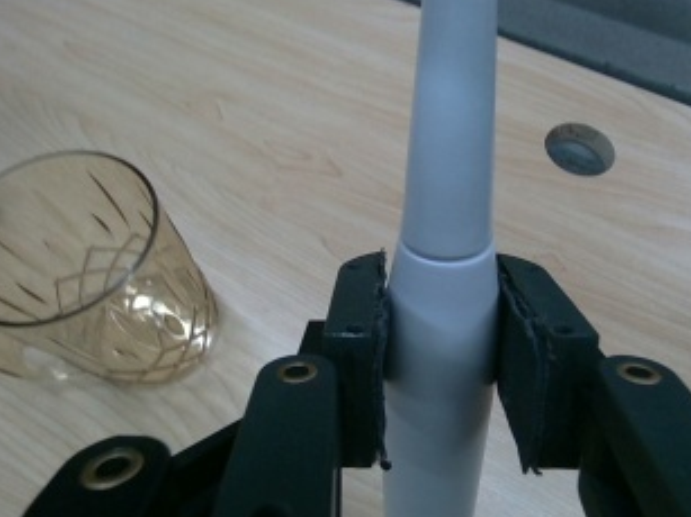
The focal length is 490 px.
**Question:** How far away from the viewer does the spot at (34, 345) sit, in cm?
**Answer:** Maybe 18.8 centimeters.

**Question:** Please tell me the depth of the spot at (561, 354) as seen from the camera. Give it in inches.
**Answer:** The spot at (561, 354) sits about 2.8 inches away.

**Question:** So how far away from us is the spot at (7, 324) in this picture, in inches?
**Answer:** Depth: 6.7 inches.

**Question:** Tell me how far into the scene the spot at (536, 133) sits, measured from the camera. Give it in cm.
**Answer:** It's 33.7 centimeters away.

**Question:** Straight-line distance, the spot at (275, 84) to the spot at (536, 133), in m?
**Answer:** 0.195 meters

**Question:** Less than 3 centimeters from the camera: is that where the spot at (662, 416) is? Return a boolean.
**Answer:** false

